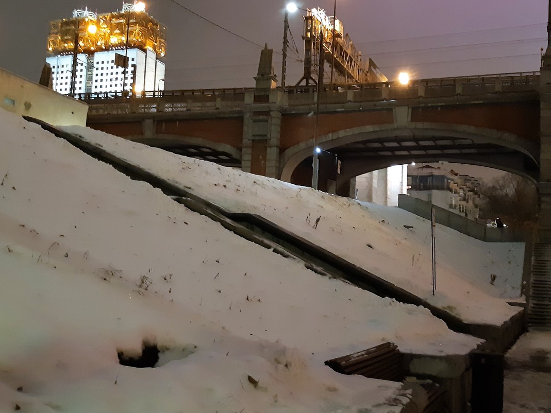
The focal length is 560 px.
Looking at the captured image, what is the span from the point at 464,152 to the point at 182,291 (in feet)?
112

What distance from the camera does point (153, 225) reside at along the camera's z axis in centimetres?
1010

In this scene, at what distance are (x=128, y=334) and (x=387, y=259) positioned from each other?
1183 cm

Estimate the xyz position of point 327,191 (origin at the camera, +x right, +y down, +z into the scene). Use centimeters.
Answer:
(388, -111, 4177)

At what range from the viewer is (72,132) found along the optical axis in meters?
17.2

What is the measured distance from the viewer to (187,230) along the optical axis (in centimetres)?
1064

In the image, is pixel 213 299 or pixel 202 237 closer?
pixel 213 299

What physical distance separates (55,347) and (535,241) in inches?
1042

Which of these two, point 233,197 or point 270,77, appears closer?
point 233,197

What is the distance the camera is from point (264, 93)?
3393 centimetres

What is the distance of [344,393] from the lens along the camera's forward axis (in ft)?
17.5

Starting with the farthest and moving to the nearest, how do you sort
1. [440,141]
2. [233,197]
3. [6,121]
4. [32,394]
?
1. [440,141]
2. [233,197]
3. [6,121]
4. [32,394]

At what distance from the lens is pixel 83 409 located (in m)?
3.53

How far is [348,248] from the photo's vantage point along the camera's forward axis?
15.0 metres

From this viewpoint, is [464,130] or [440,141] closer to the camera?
[464,130]

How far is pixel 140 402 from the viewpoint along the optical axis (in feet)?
12.5

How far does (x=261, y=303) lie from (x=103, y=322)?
12.1 ft

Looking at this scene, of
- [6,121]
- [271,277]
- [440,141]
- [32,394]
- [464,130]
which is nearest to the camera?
[32,394]

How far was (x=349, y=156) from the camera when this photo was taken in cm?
4222

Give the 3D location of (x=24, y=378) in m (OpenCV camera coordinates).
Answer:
(-1.66, 1.14, 3.71)

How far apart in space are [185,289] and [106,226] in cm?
214

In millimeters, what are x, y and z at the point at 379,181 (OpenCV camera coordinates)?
(11596, -2864, 62484)

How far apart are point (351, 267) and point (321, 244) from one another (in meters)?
2.09
